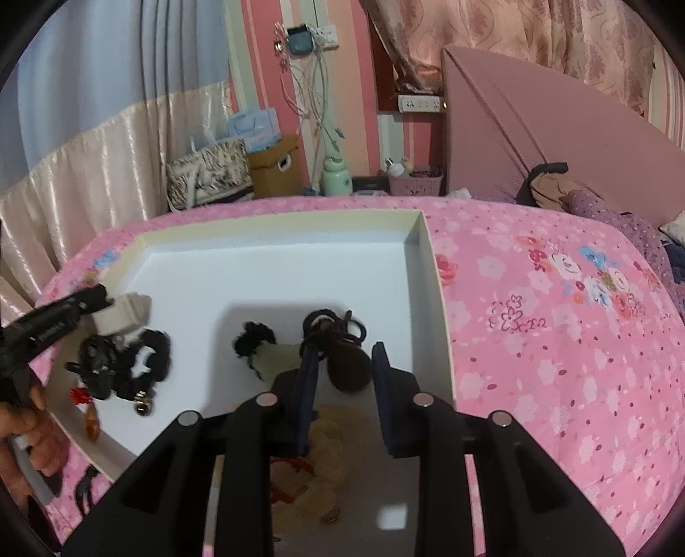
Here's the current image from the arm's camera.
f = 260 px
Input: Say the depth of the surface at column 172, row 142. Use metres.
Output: 0.556m
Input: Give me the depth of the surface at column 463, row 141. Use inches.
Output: 26.6in
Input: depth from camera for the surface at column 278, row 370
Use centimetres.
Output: 14.1cm
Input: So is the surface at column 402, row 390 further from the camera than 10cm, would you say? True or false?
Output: false
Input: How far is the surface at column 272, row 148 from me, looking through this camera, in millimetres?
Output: 723mm
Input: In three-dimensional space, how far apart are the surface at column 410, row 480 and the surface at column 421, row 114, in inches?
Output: 38.3in
